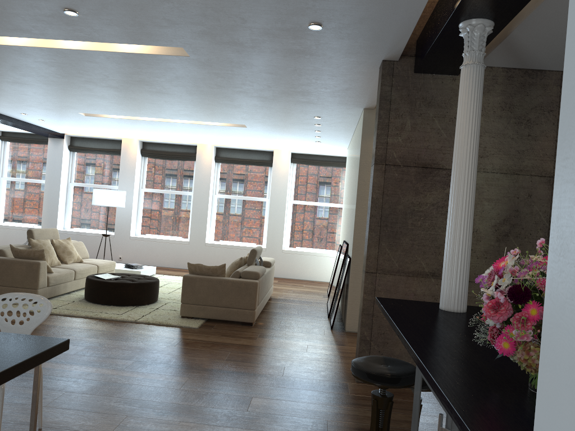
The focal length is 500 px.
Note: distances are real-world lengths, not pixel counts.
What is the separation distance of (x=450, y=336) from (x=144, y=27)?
11.5ft

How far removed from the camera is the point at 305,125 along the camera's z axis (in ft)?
27.0

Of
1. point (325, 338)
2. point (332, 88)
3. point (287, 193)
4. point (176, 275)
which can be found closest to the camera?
point (332, 88)

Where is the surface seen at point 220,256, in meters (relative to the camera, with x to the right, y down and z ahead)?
(-1.59, 0.98, 11.82)

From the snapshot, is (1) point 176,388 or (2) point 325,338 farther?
(2) point 325,338

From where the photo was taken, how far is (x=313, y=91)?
5961 mm

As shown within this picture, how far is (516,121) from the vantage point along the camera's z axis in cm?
453

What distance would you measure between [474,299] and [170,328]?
139 inches

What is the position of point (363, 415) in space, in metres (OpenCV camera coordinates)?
(0.58, 1.54, 3.83)

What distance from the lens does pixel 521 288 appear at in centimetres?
167

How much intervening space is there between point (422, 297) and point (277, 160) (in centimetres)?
760

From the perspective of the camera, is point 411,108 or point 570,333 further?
point 411,108

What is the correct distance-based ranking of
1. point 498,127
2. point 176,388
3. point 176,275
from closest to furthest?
1. point 176,388
2. point 498,127
3. point 176,275

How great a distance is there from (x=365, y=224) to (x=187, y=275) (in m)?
2.45

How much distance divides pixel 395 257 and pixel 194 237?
26.1 ft

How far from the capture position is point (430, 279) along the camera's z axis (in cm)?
457

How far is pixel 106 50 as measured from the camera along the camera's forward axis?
5.06 meters

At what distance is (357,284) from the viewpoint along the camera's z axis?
6.65 metres

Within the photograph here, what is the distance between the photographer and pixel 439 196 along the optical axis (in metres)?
4.57

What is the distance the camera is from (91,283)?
7.06 m

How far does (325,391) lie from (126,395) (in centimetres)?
164

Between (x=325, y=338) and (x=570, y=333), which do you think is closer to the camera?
(x=570, y=333)

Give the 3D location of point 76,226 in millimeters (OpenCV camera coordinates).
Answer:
(-5266, 273, 12403)
